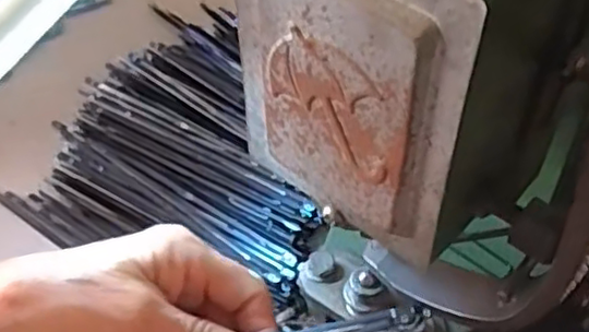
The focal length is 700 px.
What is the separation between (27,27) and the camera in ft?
0.891

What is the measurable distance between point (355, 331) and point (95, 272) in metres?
0.102

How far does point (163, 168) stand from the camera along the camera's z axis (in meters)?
0.465

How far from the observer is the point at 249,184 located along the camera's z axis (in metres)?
0.444

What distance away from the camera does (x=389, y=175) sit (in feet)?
0.743

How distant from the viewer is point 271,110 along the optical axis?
0.831ft

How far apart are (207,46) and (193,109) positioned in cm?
8.8

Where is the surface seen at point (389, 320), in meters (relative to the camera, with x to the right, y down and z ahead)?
(0.039, 0.062, 0.281)

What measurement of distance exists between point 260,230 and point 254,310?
0.445 feet

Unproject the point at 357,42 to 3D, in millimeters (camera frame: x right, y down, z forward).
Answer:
(18, -35, 200)

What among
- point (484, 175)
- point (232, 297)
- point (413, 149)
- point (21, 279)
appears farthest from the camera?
point (232, 297)

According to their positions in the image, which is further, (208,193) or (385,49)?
(208,193)

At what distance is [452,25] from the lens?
17.8 centimetres

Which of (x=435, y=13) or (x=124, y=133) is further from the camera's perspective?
(x=124, y=133)

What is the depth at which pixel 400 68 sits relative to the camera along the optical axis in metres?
0.194

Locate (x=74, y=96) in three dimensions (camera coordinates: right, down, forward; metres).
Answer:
(-0.153, -0.048, 0.519)

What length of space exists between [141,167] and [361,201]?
0.831 ft

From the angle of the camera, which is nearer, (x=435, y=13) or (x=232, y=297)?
(x=435, y=13)

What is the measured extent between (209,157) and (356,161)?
0.797 feet

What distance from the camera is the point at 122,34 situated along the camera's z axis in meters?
0.573

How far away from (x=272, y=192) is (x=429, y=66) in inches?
10.12

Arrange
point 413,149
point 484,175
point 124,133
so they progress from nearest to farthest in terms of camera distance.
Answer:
point 413,149 → point 484,175 → point 124,133

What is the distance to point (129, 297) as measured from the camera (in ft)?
0.884
